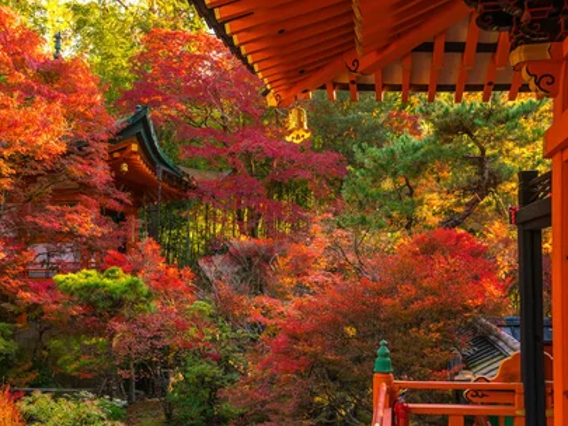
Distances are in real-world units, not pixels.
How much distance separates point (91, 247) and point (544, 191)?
973 cm

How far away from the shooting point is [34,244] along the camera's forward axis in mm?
13302

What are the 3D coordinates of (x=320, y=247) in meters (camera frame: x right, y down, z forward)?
(0.62, 0.59, 11.66)

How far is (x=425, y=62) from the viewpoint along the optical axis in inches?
166

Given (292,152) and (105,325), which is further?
(292,152)

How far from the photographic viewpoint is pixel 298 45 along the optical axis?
3.27m

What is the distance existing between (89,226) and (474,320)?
668cm

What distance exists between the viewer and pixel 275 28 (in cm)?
295

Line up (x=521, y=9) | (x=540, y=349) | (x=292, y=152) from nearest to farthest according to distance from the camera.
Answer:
(x=521, y=9) < (x=540, y=349) < (x=292, y=152)

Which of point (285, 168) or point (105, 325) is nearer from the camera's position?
point (105, 325)

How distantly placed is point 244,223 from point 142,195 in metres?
3.43

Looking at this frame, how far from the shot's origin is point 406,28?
3.54 metres

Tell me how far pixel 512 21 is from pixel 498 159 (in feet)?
32.5

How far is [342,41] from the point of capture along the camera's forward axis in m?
3.45

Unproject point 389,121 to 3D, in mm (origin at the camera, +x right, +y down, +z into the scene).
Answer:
(3332, -2919, 21889)

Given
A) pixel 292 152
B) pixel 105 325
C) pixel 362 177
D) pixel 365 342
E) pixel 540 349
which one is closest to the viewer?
pixel 540 349

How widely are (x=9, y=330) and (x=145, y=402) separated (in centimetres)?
274

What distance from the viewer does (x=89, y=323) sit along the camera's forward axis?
11.1 meters

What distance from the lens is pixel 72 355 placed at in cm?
1118

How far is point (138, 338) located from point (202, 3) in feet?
30.1

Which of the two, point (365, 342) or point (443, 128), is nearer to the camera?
point (365, 342)

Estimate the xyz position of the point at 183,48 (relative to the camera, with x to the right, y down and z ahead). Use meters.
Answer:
(-2.94, -4.78, 19.63)

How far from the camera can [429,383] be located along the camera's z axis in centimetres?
576
